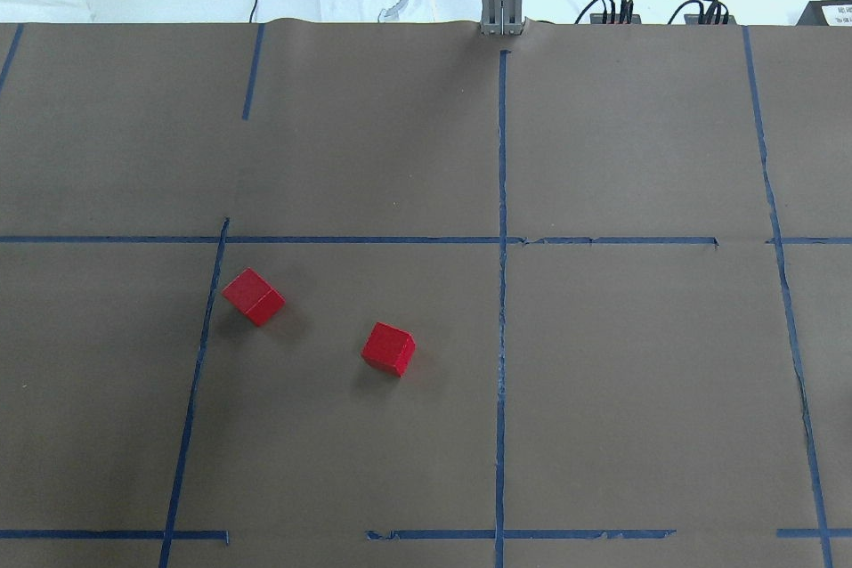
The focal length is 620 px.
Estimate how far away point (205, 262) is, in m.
0.89
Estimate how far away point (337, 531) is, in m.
0.76
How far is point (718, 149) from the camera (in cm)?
96.1
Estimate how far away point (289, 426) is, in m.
0.80
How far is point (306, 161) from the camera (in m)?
0.94
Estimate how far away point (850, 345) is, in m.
0.85
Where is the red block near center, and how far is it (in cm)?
(388, 348), 78.8 cm
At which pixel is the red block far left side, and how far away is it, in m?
(260, 302), 0.807 m
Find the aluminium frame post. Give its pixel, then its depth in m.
(500, 15), 0.989 m
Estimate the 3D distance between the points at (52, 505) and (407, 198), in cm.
59.8
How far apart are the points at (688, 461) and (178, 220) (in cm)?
78.8
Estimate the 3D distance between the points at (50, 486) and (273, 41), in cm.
72.7
